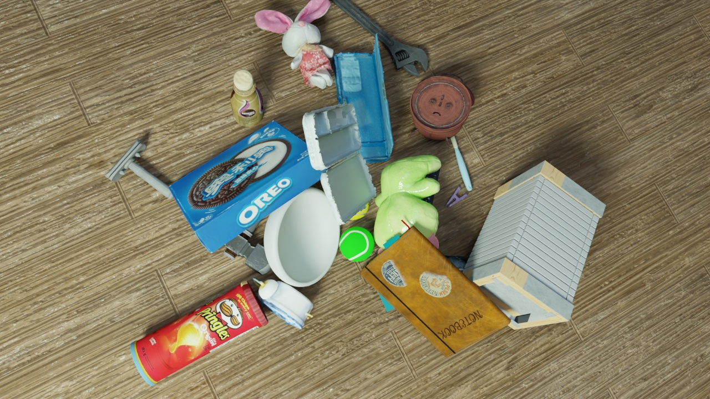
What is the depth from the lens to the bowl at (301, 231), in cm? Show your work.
Edge pixels: (305, 189), (305, 287)
Physical span across the line of sight ≈ 17.5 cm
Apparent span = 287 − 189 = 98 px
Focal length ≈ 510 px
Distance from the camera = focal length × physical span ÷ apparent span = 510 × 17.5 ÷ 98 = 91.1 cm
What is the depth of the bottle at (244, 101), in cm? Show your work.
Edge pixels: (243, 69), (248, 127)
Physical span across the line of sight ≈ 10.6 cm
Apparent span = √((248 − 243)² + (127 − 69)²) = 58 px
Distance from the camera = focal length × physical span ÷ apparent span = 510 × 10.6 ÷ 58 = 93.2 cm
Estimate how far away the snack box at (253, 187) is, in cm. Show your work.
Edge pixels: (186, 221), (306, 144)
Physical span across the line of sight ≈ 24.8 cm
Apparent span = √((306 − 186)² + (221 − 144)²) = 143 px
Distance from the camera = focal length × physical span ÷ apparent span = 510 × 24.8 ÷ 143 = 88.4 cm
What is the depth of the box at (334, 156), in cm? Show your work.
Edge pixels: (319, 109), (348, 221)
Physical span across the line of sight ≈ 19.8 cm
Apparent span = √((348 − 319)² + (221 − 109)²) = 116 px
Distance from the camera = focal length × physical span ÷ apparent span = 510 × 19.8 ÷ 116 = 87.1 cm
